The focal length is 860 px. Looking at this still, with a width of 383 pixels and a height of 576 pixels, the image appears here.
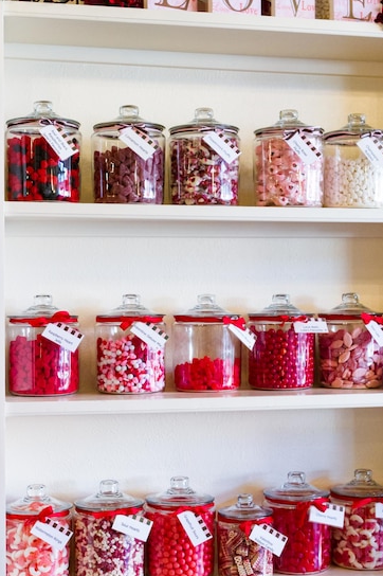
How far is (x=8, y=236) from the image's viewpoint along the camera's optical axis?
1.96 metres

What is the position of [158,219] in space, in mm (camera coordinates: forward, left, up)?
(1789, 69, 142)

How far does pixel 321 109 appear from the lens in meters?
2.11

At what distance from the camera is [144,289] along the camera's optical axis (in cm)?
202

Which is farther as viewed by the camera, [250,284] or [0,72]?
[250,284]

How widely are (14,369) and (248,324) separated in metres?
0.53

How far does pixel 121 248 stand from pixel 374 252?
0.63 metres

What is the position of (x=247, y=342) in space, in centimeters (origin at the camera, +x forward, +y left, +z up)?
(187, -12, -12)

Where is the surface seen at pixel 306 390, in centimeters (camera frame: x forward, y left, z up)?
(190, -25, -23)

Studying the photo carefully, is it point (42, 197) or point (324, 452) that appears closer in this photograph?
point (42, 197)

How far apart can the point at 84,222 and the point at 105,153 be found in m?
0.17

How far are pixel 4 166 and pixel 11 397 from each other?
0.48 metres

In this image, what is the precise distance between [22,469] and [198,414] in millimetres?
425

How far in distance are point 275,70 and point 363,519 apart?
41.7 inches

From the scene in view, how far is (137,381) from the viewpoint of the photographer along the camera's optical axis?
5.99 feet

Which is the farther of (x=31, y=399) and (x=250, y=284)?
(x=250, y=284)

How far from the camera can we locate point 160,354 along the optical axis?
1.86 meters

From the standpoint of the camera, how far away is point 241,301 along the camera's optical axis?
206 cm

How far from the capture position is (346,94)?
211 cm

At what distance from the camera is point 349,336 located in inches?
75.6

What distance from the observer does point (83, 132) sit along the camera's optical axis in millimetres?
1991
